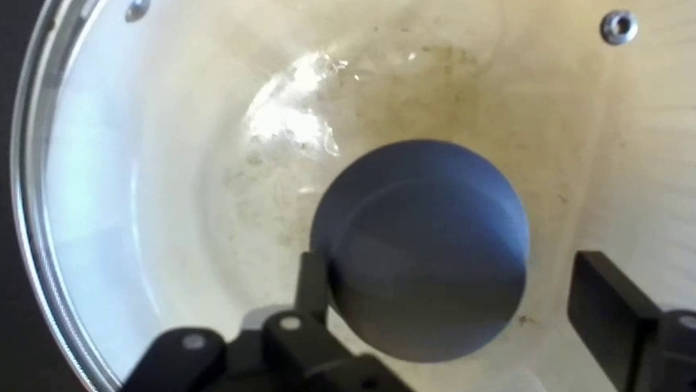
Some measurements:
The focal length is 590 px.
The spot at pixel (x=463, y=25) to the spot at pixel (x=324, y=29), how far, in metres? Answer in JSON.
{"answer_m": 0.054}
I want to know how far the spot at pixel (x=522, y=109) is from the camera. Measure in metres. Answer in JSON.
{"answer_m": 0.237}
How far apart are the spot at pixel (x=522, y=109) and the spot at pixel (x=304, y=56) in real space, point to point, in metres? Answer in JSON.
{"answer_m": 0.089}
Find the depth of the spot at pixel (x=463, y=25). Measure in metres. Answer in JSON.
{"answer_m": 0.237}
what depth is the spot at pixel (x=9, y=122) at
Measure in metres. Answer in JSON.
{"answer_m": 0.268}
